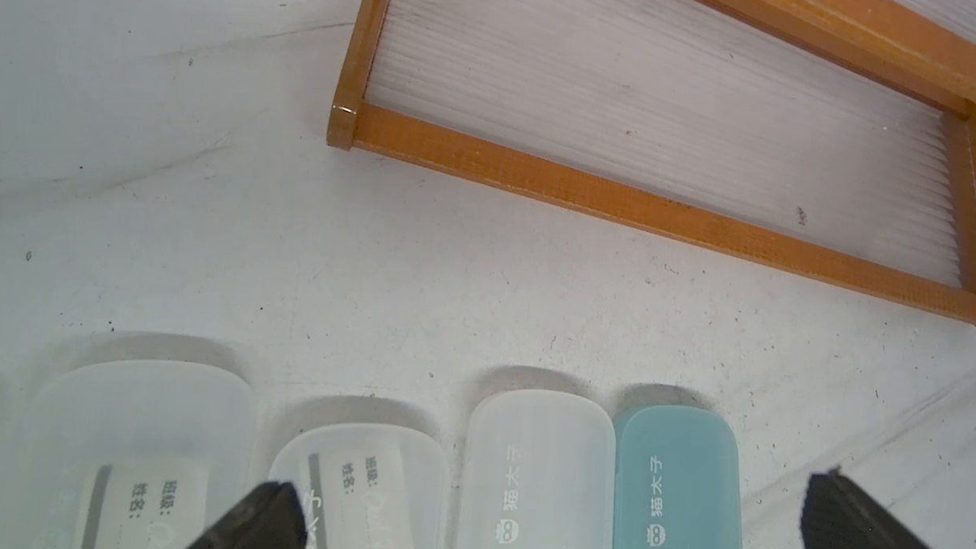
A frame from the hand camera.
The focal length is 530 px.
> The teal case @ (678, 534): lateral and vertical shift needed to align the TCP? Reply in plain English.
You'd go 7.4cm to the right and 17.9cm down.
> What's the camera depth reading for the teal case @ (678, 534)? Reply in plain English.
Somewhere near 27.2cm.
